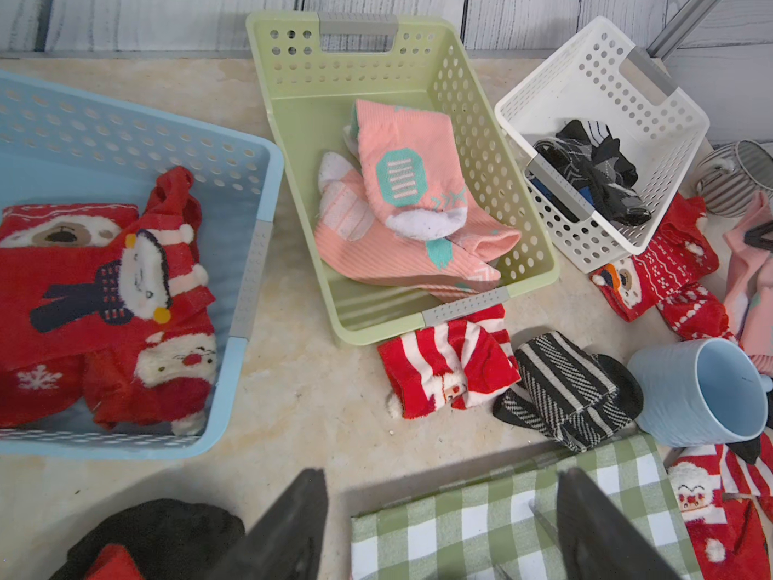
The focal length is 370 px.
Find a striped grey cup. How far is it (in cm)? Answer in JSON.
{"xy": [738, 172], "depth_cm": 50.3}
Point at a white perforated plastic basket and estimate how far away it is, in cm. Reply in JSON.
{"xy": [600, 80], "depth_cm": 54.0}
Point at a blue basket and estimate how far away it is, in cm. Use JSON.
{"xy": [0, 140], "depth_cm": 28.3}
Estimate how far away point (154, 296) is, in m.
0.25
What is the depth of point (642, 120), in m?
0.54
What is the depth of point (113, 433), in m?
0.25
